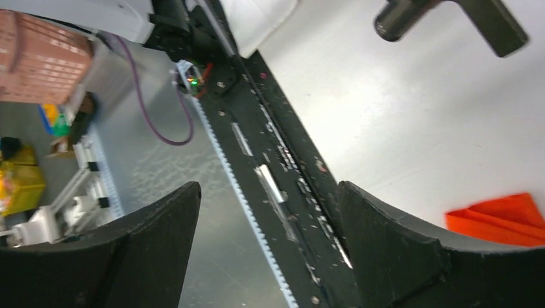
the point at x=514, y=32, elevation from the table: 21.7 centimetres
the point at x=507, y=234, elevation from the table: 2.2 centimetres
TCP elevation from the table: 27.0 centimetres
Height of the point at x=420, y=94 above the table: 0.0 centimetres
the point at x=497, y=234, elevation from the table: 2.5 centimetres
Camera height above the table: 39.9 centimetres
